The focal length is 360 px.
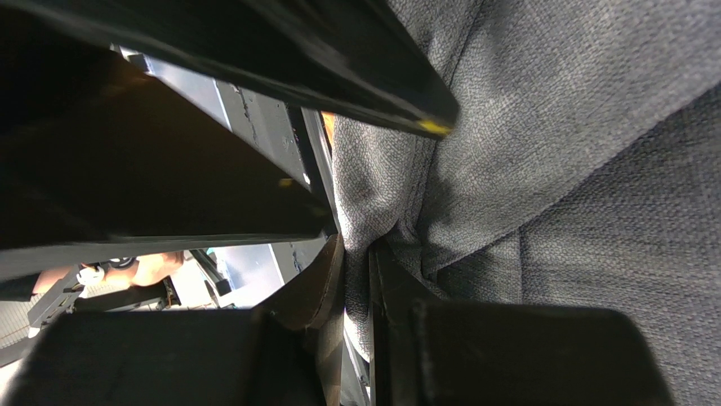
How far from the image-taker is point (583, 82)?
8.0 cm

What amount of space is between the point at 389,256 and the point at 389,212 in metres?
0.017

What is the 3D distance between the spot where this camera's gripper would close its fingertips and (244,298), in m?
0.492

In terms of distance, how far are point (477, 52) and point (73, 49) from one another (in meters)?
0.106

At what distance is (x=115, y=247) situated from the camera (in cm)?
8.1

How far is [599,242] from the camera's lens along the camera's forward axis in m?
0.093

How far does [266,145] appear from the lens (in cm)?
26.6

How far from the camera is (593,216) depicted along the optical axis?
9.2 cm

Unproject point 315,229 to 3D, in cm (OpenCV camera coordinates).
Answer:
(-1.3, 0.8, 11.2)

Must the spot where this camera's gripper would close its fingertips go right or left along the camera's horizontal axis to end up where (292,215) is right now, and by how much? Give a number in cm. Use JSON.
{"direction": "left", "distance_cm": 1.8}

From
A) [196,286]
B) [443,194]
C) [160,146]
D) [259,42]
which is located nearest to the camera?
[259,42]

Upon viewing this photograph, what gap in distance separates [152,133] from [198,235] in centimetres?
3.1

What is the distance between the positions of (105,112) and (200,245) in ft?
0.135

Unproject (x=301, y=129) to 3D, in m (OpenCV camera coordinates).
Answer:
(-0.034, -0.045, 0.226)

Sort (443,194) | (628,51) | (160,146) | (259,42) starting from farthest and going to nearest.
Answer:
(443,194), (160,146), (628,51), (259,42)

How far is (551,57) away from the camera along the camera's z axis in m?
0.083

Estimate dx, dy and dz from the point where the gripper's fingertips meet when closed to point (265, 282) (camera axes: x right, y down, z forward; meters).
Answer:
(-0.107, 0.079, 0.279)

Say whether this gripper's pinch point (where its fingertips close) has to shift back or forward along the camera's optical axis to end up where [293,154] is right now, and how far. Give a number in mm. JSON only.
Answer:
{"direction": "forward", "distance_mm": 85}

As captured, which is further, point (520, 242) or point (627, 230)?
point (520, 242)

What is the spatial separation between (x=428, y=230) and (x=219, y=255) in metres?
0.608

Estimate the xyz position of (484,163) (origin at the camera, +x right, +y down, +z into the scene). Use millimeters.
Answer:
(37, -11, 106)

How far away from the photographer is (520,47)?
88 mm

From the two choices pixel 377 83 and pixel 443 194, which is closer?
pixel 377 83

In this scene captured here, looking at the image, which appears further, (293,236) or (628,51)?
(293,236)

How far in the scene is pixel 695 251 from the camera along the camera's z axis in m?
0.078

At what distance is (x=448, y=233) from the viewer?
4.97 inches

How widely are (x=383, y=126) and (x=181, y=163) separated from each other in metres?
0.057
